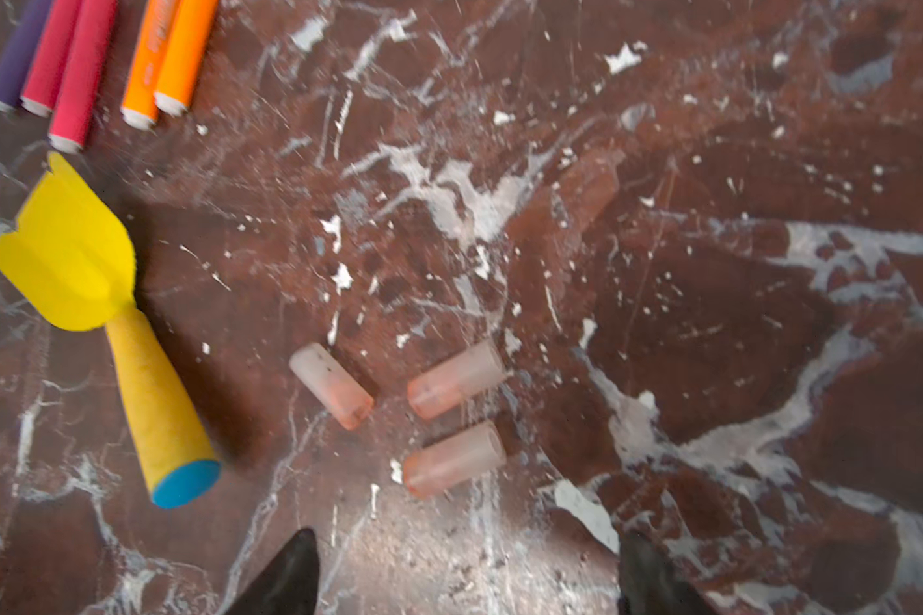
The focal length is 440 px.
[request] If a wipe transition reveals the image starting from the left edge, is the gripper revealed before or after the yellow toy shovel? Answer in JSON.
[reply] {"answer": "after"}
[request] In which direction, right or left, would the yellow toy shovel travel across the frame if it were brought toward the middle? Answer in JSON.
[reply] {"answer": "right"}
